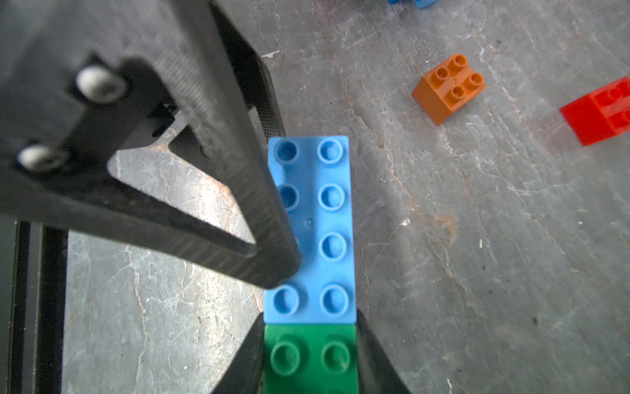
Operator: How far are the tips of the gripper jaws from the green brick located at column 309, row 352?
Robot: Around 0.023 metres, I'd say.
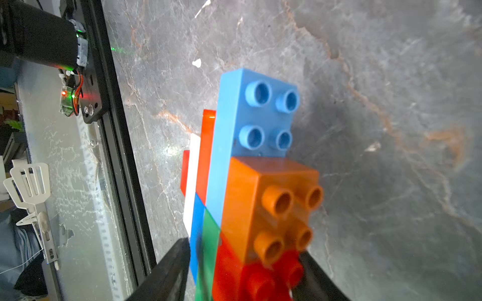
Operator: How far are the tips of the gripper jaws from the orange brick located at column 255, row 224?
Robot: Around 0.045 metres, I'd say.
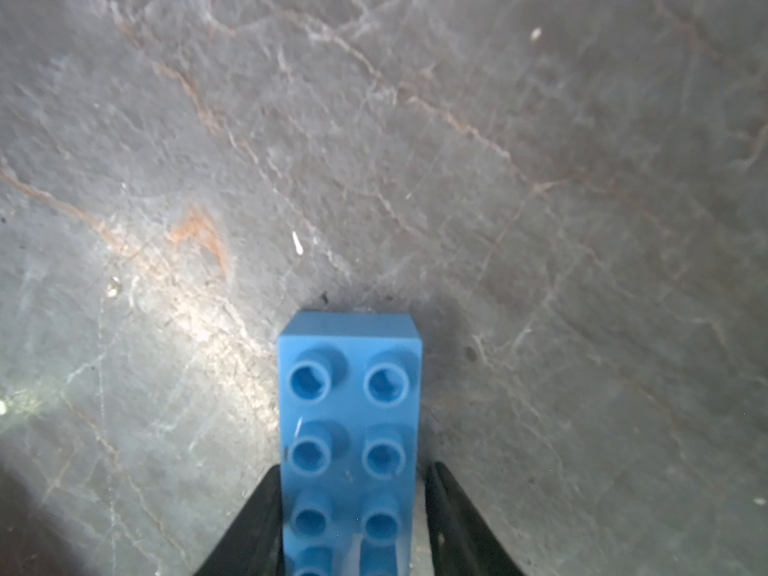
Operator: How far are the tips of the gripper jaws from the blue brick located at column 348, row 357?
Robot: Around 0.044 metres, I'd say.
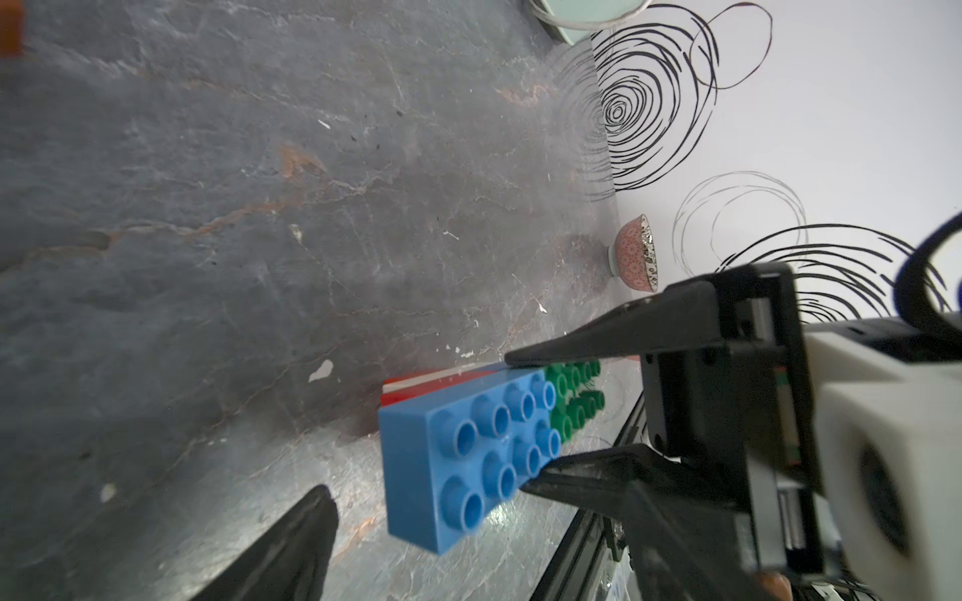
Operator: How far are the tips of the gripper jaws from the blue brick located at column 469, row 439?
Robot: Around 0.018 metres, I'd say.
